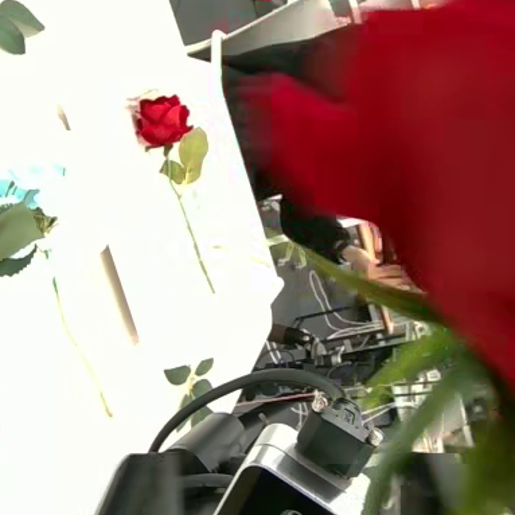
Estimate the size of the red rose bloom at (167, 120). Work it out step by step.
Physical size: about 7.5 cm
Opposite edges: (135, 125), (187, 118)
Size in pixels = sqrt((187 - 135)^2 + (125 - 118)^2) = 52 px
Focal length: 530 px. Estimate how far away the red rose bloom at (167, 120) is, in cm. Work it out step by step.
Depth = focal length * physical size / size in pixels = 530 * 7.5 / 52 = 76.4 cm
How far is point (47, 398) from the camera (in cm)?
48.7
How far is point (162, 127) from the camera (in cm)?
73.8
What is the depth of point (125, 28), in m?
0.815
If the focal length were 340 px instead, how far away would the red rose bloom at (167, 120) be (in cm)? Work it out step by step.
Depth = focal length * physical size / size in pixels = 340 * 7.5 / 52 = 49.0 cm
